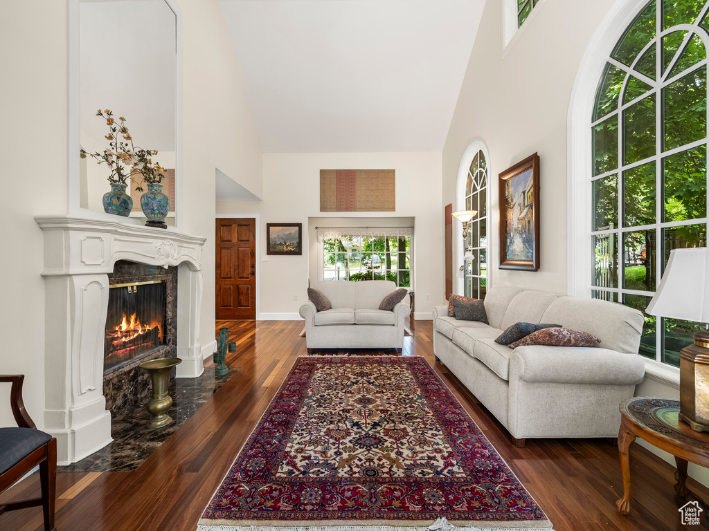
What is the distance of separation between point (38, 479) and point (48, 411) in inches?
13.5

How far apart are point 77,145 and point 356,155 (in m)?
5.03

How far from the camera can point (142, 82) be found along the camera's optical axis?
279cm

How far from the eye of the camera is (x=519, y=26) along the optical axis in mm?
3748

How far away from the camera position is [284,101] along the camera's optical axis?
5.55 metres

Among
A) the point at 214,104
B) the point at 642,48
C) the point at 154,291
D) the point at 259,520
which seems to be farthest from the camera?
the point at 214,104

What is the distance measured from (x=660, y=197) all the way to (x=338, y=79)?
4.47 metres

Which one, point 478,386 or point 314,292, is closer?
point 478,386

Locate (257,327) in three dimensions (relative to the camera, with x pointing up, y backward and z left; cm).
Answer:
(-108, -597, 168)

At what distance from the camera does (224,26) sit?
4488mm

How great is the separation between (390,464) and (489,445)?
66cm

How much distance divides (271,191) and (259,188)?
1.00 ft

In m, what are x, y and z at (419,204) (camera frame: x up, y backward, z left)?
(1.18, -6.62, -1.26)

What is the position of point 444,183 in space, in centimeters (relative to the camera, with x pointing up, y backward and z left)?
(155, -648, -170)

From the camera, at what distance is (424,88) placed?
5.35m

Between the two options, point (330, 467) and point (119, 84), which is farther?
point (119, 84)

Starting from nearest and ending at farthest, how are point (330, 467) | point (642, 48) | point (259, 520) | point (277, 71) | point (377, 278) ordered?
1. point (259, 520)
2. point (330, 467)
3. point (642, 48)
4. point (277, 71)
5. point (377, 278)

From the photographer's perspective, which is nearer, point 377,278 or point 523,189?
point 523,189

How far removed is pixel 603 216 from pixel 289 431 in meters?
2.79

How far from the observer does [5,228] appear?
5.69 ft

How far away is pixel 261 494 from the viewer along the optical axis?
5.45 ft

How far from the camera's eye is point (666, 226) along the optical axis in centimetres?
205

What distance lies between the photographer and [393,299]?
14.7ft
